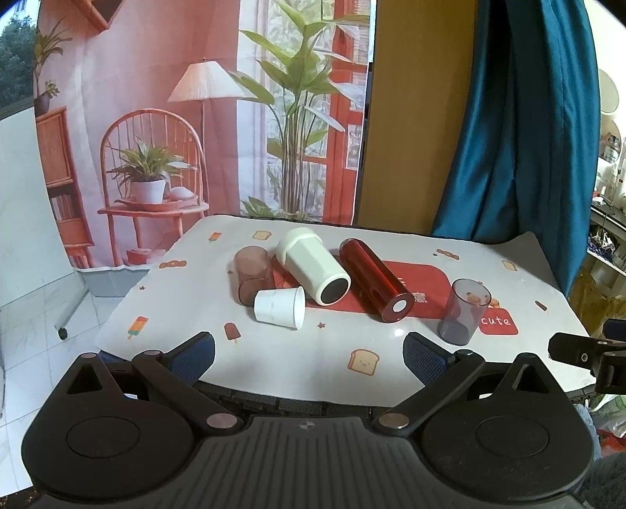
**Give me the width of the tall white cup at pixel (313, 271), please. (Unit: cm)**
7.3 cm

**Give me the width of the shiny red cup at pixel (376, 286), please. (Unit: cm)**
6.6 cm

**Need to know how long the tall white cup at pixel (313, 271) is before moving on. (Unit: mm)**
150 mm

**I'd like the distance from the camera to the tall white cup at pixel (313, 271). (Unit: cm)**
47.5 cm

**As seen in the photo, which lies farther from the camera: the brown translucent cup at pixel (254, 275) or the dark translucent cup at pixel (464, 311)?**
The brown translucent cup

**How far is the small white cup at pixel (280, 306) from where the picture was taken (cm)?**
42.1 cm

